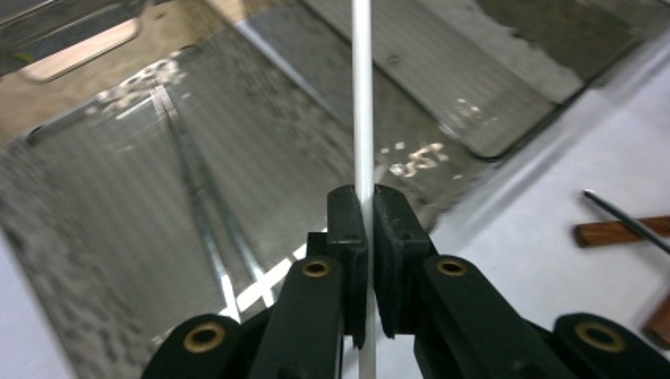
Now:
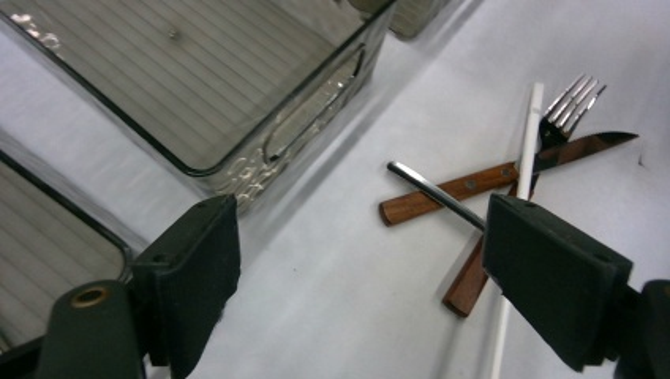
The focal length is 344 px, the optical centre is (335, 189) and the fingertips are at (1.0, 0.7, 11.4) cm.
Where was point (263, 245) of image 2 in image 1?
[465, 241]
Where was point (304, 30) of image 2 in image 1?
[498, 68]
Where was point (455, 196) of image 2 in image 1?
[657, 232]
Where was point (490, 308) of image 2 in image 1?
out of view
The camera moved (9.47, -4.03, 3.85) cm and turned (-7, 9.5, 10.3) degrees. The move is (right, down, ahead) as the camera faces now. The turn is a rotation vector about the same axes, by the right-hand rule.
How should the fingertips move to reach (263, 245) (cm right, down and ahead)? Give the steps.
Match in image 1: (465, 241)
Lens distortion: small
Corrected for the turn = (465, 241) rotated by (7, -9.5, -10.3) degrees = (406, 180)
Disparity in x = 406 - 263 = 143 px
Pixels from centre = 406 - 335 = 71 px
Depth = (focal length × move right - pixels from centre × move ahead) / disparity = (344 × 9.47 - 71 × 3.85) / 143 = (3257.68 - 273.35) / 143 = 2984.33 / 143 = 20.9 cm
Right of the camera = (x - centre x) × depth / focal length = (263 - 335) × 20.9 / 344 = -4.4 cm
Down from the camera = (y - centre y) × depth / focal length = (245 - 189) × 20.9 / 344 = 3.4 cm
From the fingertips = (right, down, depth) - fingertips = (-4.4, 3.4, 20.9) - (1.0, 0.7, 11.4) = (-5.4, 2.7, 9.5) cm
Between the fingers? no
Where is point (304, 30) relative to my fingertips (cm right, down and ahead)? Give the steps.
Match in image 1: (498, 68)
Lens distortion: small
Corrected for the turn = (498, 68) rotated by (7, -9.5, -10.3) degrees = (413, 5)
Disparity in x = 413 - 304 = 109 px
Pixels from centre = 413 - 335 = 78 px
Depth = (focal length × move right - pixels from centre × move ahead) / disparity = (344 × 9.47 - 78 × 3.85) / 109 = (3257.68 - 300.3) / 109 = 2957.38 / 109 = 27.1 cm
Right of the camera = (x - centre x) × depth / focal length = (304 - 335) × 27.1 / 344 = -2.4 cm
Down from the camera = (y - centre y) × depth / focal length = (30 - 189) × 27.1 / 344 = -12.5 cm
From the fingertips = (right, down, depth) - fingertips = (-2.4, -12.5, 27.1) - (1.0, 0.7, 11.4) = (-3.4, -13.2, 15.7) cm
Between the fingers? no
